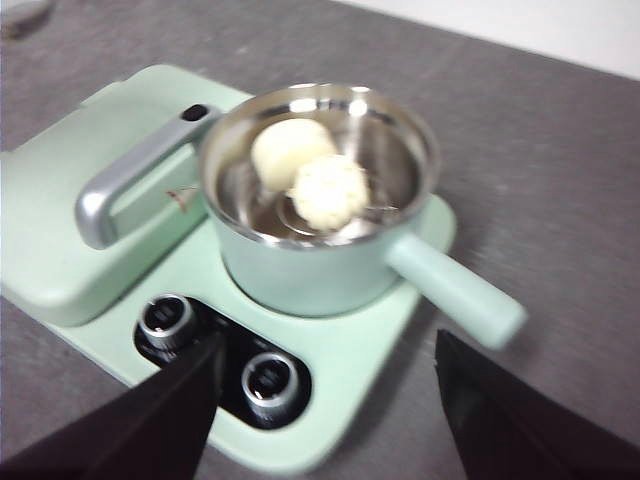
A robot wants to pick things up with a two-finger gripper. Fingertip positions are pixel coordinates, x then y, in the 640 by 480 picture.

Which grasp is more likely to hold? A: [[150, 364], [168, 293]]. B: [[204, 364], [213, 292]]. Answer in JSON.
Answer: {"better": "A", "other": "slips"}

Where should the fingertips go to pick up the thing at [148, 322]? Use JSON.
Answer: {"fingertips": [[159, 291], [175, 369]]}

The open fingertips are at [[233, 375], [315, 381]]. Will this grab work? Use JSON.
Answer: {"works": true}

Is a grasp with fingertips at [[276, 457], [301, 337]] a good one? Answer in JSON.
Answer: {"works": false, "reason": "blocked"}

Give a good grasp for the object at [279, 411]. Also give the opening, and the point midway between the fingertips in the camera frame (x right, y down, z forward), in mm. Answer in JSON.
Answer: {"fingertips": [[208, 386], [337, 387]], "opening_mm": 81, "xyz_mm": [-34, 93, 283]}

